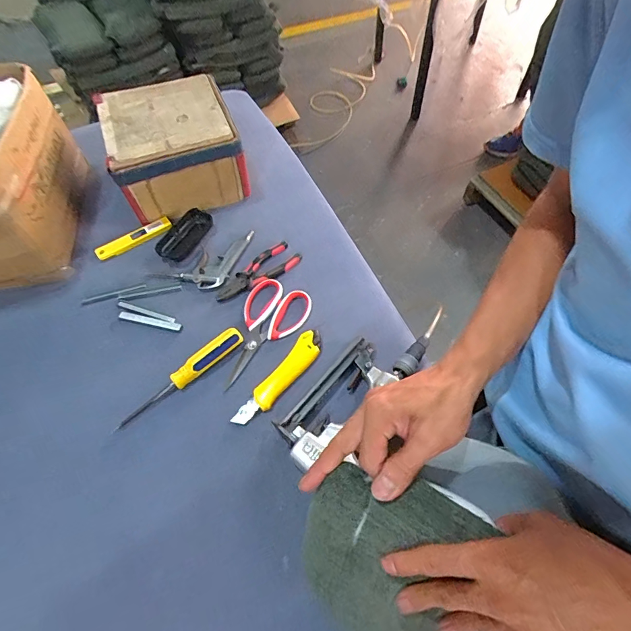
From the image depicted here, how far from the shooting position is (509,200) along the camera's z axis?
1.71m

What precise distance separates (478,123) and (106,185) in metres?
1.95

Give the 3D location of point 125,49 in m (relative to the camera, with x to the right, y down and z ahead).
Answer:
(-0.796, -1.116, 1.644)

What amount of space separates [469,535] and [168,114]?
74.6 centimetres

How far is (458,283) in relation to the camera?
5.404ft

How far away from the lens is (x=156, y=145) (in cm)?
63.3

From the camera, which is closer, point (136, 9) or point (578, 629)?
point (578, 629)

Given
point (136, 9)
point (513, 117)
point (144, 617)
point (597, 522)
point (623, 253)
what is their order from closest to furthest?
point (623, 253) → point (597, 522) → point (144, 617) → point (136, 9) → point (513, 117)

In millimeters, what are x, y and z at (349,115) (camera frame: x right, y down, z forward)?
(184, -1081, 2118)

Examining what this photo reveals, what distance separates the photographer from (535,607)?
0.24m

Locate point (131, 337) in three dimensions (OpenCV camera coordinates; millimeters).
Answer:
(-282, 34, 601)

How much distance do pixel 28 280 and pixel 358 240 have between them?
1.25m

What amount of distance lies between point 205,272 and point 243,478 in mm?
333

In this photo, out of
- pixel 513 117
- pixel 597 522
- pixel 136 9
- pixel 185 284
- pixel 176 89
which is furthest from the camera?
pixel 513 117

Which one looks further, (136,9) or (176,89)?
(136,9)

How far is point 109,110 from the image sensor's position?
0.70m

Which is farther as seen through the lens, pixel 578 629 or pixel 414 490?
pixel 414 490

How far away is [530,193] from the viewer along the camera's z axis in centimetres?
170.3

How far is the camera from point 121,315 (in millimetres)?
618

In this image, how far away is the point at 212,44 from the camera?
1.66 meters

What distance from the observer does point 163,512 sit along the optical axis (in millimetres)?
474

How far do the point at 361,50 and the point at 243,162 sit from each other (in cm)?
211.7

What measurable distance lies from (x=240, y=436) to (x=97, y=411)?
0.20 metres
